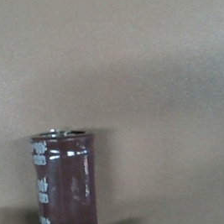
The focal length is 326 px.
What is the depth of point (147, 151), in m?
0.165
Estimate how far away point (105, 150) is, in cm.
16.5
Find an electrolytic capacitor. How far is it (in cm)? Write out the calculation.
Location: (64, 204)
Endpoints: (39, 204), (96, 201)
Span in the image = sqrt((96 - 39)^2 + (204 - 201)^2) = 57 px
Physical span ≈ 2.5 cm
Depth = focal length * physical span / span in the image = 326 * 2.5 / 57 = 14.3 cm
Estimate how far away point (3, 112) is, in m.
0.164
